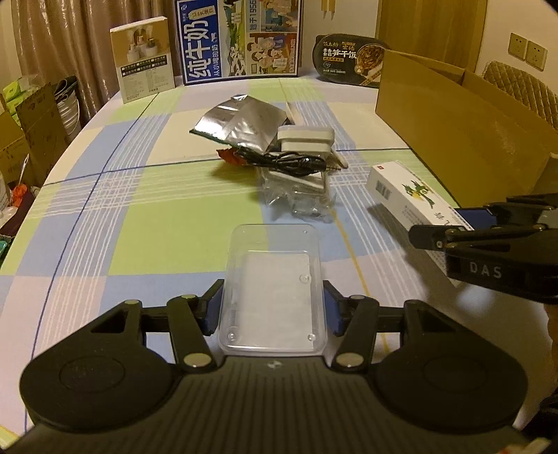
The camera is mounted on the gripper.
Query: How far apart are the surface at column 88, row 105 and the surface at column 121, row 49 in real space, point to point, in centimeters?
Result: Approx. 114.2 centimeters.
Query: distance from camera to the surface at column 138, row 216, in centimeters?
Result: Approx. 24.8 centimeters.
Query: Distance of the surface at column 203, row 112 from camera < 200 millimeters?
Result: No.
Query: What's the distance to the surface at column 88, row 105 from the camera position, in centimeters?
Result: Approx. 115.3 centimeters.
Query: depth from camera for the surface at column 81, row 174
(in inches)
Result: Approx. 12.0 inches.
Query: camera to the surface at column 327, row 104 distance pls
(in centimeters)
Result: Approx. 45.2 centimeters.
